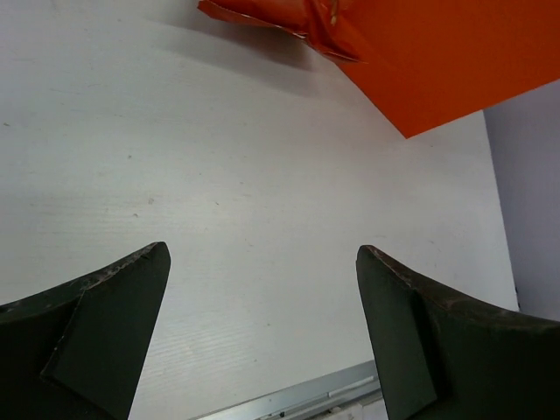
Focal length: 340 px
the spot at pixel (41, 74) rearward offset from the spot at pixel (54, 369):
8.6 inches
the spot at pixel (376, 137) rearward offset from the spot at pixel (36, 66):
8.3 inches
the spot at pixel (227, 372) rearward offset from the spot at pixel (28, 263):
2.7 inches
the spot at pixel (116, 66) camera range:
12.9 inches
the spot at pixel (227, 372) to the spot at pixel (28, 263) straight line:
7.9 inches
